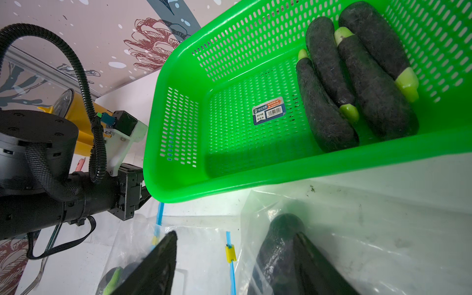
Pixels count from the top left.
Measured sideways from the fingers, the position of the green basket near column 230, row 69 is 12 millimetres to the left.
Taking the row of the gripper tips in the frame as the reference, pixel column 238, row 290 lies below it.
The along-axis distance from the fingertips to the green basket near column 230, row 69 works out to 291 millimetres.
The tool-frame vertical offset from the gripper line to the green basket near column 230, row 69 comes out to 68 millimetres up.
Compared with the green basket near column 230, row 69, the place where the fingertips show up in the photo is lower.
